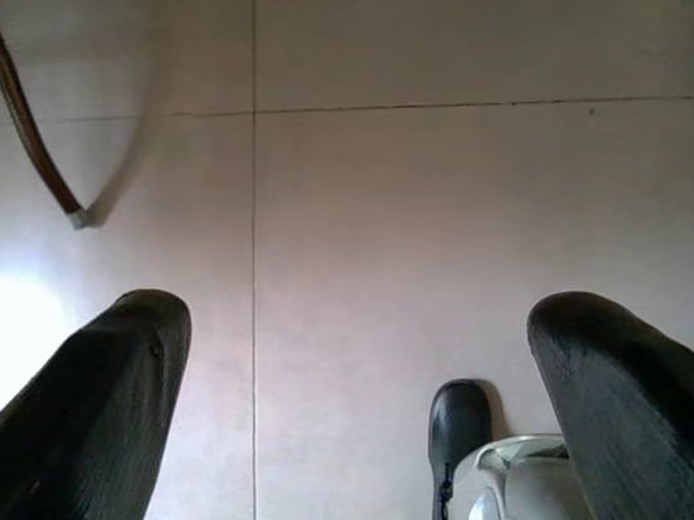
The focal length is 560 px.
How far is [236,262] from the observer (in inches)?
25.13

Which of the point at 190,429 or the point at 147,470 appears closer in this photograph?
the point at 147,470

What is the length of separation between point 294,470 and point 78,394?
617mm

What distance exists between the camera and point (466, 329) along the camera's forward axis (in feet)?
2.039

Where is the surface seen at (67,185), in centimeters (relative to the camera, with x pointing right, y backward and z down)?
(-33.5, -65.1, -9.0)

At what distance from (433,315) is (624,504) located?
21.83 inches

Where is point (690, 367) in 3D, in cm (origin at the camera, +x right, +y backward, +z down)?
(4.3, -7.0, 1.4)

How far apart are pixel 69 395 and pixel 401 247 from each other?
1.873ft

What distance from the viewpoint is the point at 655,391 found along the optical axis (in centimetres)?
6.8

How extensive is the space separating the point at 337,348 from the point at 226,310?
5.41 inches

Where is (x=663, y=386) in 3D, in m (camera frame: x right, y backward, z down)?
(0.039, -0.068, 0.015)

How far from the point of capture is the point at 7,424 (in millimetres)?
59

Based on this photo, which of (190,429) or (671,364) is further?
(190,429)

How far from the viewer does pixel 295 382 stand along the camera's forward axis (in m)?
0.634

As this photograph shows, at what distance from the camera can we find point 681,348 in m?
0.074

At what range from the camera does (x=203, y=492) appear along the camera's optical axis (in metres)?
0.645

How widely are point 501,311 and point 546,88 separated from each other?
250mm

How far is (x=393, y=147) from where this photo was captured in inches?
24.68

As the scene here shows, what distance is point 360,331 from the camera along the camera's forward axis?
2.062 ft

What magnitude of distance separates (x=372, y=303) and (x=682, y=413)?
0.565 m

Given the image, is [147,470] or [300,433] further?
[300,433]
